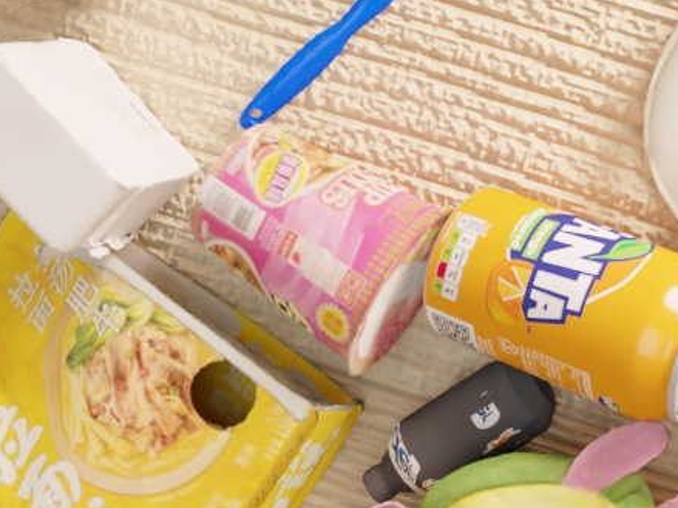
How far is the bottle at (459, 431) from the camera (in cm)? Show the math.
Endpoints: (368, 493), (548, 382)
Actual size: about 11.2 cm
Apparent size = sqrt((548 - 368)^2 + (493 - 382)^2) = 211 px
Focal length: about 1420 px
Distance from the camera = focal length * actual size / apparent size = 1420 * 11.2 / 211 = 75.4 cm
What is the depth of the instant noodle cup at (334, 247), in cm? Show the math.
Endpoints: (226, 151), (418, 310)
Actual size: about 12.5 cm
Apparent size = sqrt((418 - 226)^2 + (310 - 151)^2) = 249 px
Distance from the camera = focal length * actual size / apparent size = 1420 * 12.5 / 249 = 71.3 cm
